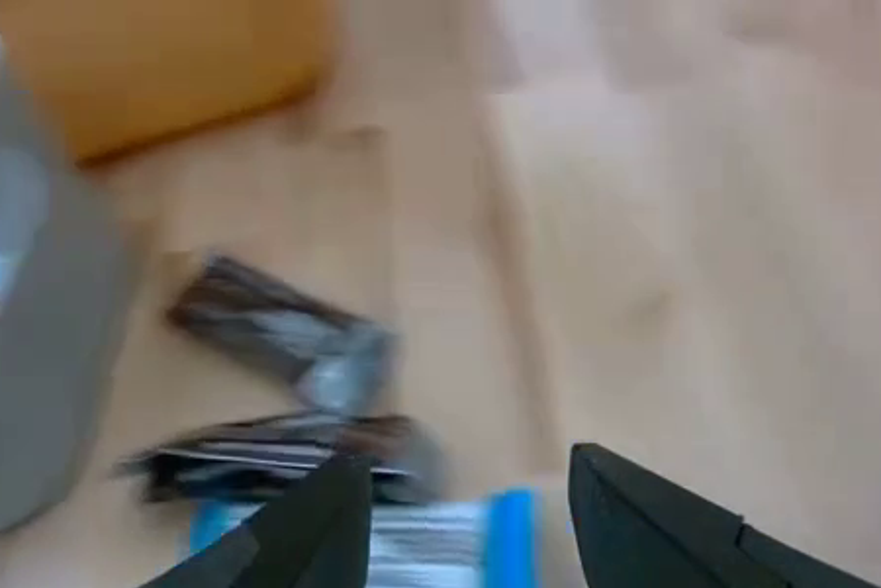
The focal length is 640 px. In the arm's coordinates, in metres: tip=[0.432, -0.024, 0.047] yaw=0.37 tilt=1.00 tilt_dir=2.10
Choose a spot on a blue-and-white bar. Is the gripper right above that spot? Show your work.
Blue-and-white bar: at (439, 569)
Going straight down, the gripper lands at: (506, 550)
Error right in the picture: about -0.015 m
Error up in the picture: about -0.004 m
Picture right, in the arm's axes = (cos(yaw), sin(yaw)) = (cos(0.37), sin(0.37)) = (0.932, 0.362)
Picture up, in the arm's axes = (-sin(yaw), cos(yaw)) = (-0.362, 0.932)
Move = error right * picture right + error up * picture up = -0.015 * (0.932, 0.362) + (-0.004) * (-0.362, 0.932) = (-0.013, -0.009) m
Target = tip + move = (0.432, -0.024) + (-0.013, -0.009) = (0.419, -0.033) m
Length of the move = sqrt((-0.013)^2 + (-0.009)^2) = 0.016 m
Lined up (within 0.02 m)? 0.016 < 0.02, so yes
